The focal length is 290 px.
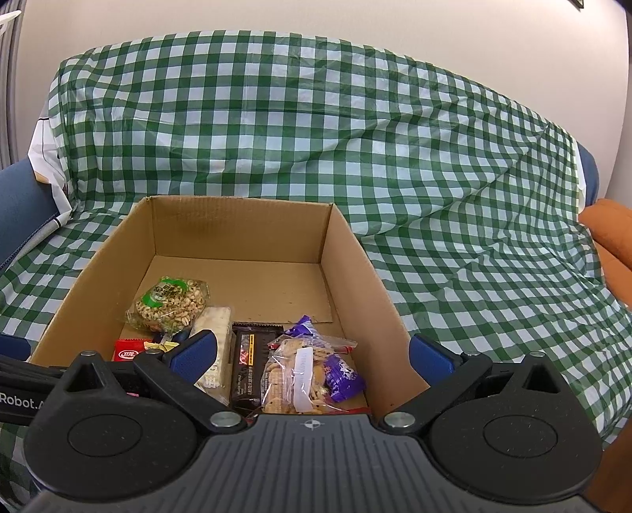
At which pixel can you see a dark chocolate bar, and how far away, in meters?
[249,359], 0.276 meters

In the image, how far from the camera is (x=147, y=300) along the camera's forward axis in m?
0.290

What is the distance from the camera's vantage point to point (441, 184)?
628mm

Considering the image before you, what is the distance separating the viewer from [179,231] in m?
0.406

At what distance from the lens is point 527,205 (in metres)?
0.738

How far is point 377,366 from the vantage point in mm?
251

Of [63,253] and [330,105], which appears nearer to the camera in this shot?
[63,253]

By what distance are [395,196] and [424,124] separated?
222 millimetres

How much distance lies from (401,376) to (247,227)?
0.301 m

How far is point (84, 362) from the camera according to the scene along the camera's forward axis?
0.227 ft

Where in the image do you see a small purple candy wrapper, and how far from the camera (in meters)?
(342, 375), 0.265 meters

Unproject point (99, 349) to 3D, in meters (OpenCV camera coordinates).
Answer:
(-0.215, 0.086, 0.232)

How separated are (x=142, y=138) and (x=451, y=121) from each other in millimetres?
739

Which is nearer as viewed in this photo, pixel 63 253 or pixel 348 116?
pixel 63 253

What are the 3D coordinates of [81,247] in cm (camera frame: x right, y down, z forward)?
(-44.0, -3.2, 43.5)

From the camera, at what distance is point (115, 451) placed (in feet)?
0.127

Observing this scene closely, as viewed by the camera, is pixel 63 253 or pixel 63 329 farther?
pixel 63 253

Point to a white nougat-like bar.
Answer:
(223,347)

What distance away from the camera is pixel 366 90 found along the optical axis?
59.6 centimetres

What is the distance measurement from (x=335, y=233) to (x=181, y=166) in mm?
387
